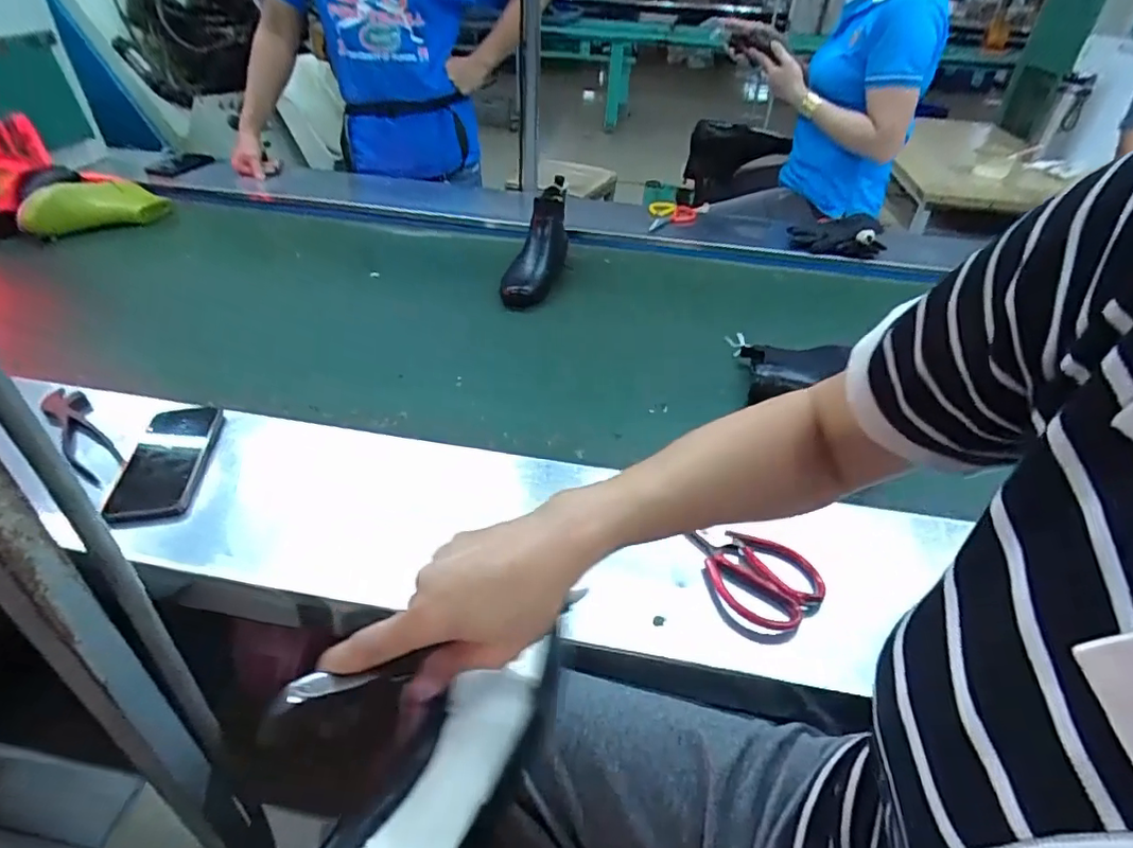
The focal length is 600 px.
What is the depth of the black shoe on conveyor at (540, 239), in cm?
115.1
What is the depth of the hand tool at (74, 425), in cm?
69.6
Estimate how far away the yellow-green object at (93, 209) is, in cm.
124.1
